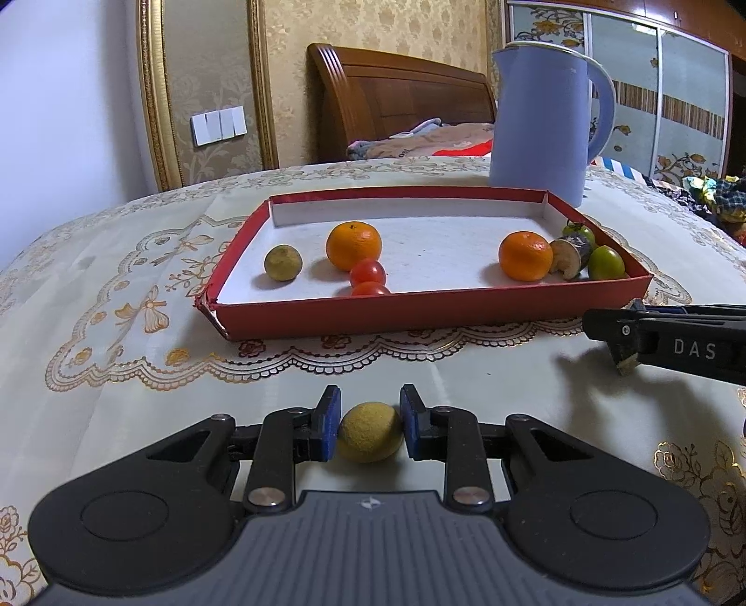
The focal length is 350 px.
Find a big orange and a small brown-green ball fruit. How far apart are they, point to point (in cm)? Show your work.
Big orange: pixel (353, 240), depth ≈ 25.3 cm
Small brown-green ball fruit: pixel (369, 436), depth ≈ 12.5 cm
Difference in the image plane ≈ 9.9 cm
Depth difference = 25.3 - 12.5 = 12.8 cm
Straight-line distance = √(difference in the image plane² + depth difference²) = √(9.9² + 12.8²) = 16.2 cm
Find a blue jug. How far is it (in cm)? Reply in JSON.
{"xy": [542, 148], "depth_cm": 38.0}
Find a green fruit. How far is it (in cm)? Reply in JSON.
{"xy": [604, 264], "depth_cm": 23.0}
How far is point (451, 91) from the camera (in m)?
1.670
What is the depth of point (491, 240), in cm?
31.0
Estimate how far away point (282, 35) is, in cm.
87.2
